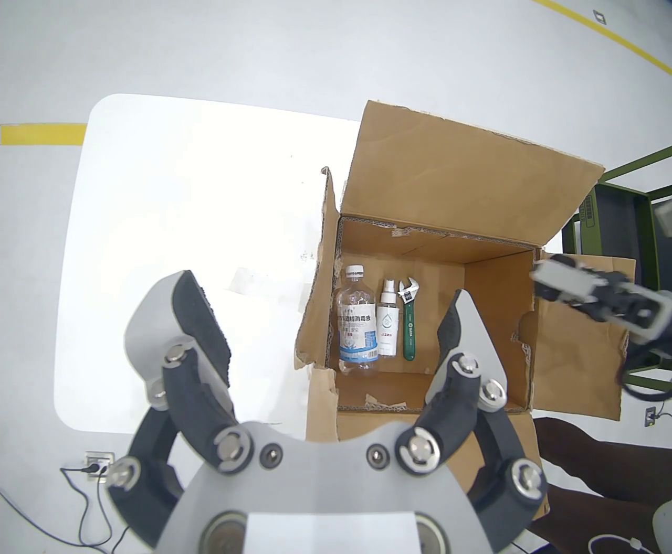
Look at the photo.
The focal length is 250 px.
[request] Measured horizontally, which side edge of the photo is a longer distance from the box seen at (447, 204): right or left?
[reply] left
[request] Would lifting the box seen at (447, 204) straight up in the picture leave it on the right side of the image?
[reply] yes
